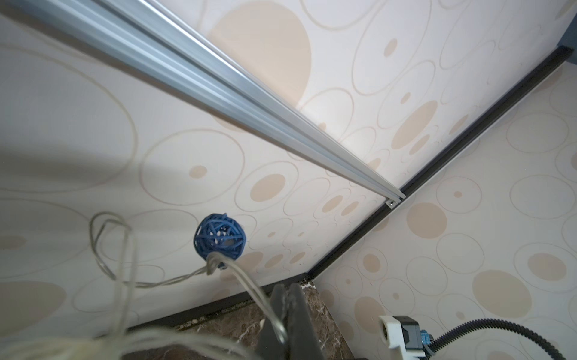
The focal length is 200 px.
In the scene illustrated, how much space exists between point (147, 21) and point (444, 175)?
30.61 inches

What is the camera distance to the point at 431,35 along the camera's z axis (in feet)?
0.812

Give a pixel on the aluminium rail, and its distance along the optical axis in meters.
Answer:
(250, 103), 0.150 meters

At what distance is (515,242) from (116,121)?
82.6 cm

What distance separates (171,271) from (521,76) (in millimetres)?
916

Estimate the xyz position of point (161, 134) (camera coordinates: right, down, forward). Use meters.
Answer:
(-0.105, -0.036, 0.170)

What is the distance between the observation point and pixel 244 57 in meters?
0.158

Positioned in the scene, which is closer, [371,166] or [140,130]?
[140,130]

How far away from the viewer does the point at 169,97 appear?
0.502 feet

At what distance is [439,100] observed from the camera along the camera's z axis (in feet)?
1.251

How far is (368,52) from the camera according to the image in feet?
0.712

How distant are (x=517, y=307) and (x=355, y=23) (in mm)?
735

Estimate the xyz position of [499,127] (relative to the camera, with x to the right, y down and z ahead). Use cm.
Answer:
(60.8, -13.9, 57.3)

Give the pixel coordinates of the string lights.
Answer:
(220, 238)

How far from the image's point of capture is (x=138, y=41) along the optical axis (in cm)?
9.8

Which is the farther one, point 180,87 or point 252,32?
point 252,32

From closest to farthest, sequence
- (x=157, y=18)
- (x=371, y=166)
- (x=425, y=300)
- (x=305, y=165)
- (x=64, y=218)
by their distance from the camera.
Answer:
(x=157, y=18) → (x=64, y=218) → (x=305, y=165) → (x=371, y=166) → (x=425, y=300)

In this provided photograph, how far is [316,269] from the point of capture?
2.654ft

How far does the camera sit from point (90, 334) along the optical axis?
316 mm
